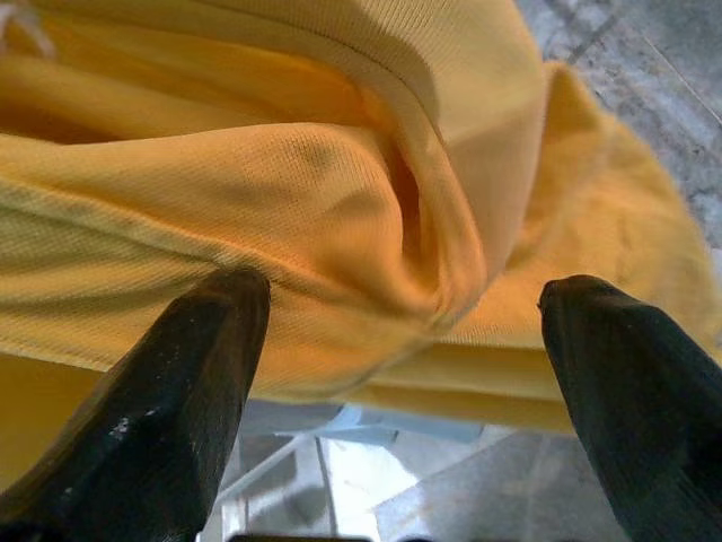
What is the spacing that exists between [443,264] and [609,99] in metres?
0.848

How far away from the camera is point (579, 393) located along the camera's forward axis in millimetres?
88

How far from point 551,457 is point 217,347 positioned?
0.822 m

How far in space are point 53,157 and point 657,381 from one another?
0.106 meters

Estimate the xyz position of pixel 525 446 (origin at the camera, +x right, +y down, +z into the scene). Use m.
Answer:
(0.284, 0.311, 0.787)

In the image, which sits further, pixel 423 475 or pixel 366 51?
pixel 423 475

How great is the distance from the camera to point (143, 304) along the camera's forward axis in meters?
0.096

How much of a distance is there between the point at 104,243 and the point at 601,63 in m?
0.950

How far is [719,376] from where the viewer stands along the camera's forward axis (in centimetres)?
6.2

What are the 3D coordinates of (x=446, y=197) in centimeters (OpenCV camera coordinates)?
(2.0, -1.6, 10.9)

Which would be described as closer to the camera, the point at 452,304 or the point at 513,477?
the point at 452,304

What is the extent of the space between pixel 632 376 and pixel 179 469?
6.8 centimetres

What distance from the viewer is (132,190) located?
8.7 centimetres

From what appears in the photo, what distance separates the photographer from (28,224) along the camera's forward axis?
0.271ft

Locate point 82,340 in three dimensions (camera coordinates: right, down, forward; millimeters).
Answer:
(-58, 16, 96)

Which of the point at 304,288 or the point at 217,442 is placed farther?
the point at 304,288

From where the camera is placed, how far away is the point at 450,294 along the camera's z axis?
0.376 feet

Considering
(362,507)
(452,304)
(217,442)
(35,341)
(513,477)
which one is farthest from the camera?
(362,507)

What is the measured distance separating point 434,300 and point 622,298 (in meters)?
0.044

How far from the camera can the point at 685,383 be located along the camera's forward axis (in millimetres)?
62

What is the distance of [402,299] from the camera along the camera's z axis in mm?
112

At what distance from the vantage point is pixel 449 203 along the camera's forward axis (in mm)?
109

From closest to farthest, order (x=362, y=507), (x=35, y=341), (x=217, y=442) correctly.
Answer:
(x=217, y=442) → (x=35, y=341) → (x=362, y=507)
